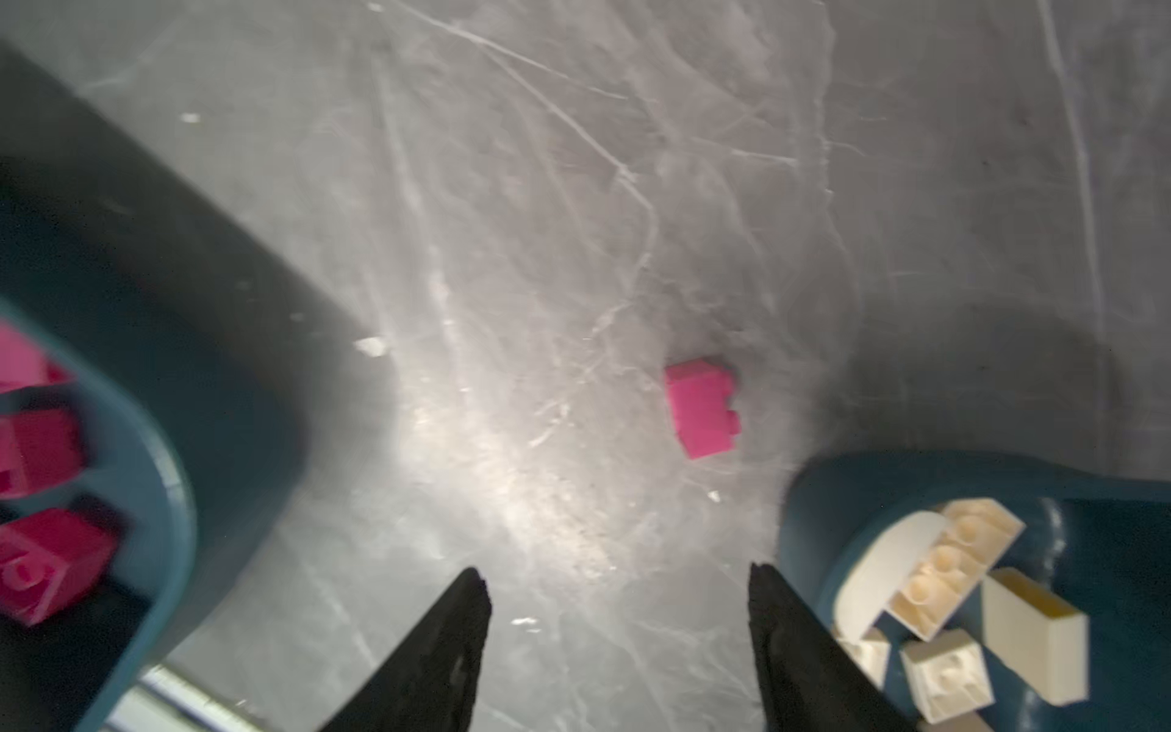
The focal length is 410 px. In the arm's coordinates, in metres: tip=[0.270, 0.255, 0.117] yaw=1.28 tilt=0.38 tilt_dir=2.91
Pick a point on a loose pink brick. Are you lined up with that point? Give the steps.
Loose pink brick: at (702, 409)
Going straight down, the gripper lands at: (610, 444)
Gap right in the picture ≈ 0.037 m
Gap up in the picture ≈ 0.023 m
Picture right, in the arm's axes = (cos(yaw), sin(yaw)) = (cos(1.28), sin(1.28)) = (0.287, 0.958)
Picture up, in the arm's axes = (-sin(yaw), cos(yaw)) = (-0.958, 0.287)
Move = gap right · picture right + gap up · picture up = 0.037 · (0.287, 0.958) + 0.023 · (-0.958, 0.287) = (-0.011, 0.042) m
New position = tip + move = (0.270, 0.255) + (-0.011, 0.042) = (0.259, 0.297) m
Distance to move = √((-0.011)² + 0.042²) = 0.043 m
Lined up (within 0.02 m)? 0.043 ≥ 0.02, so no
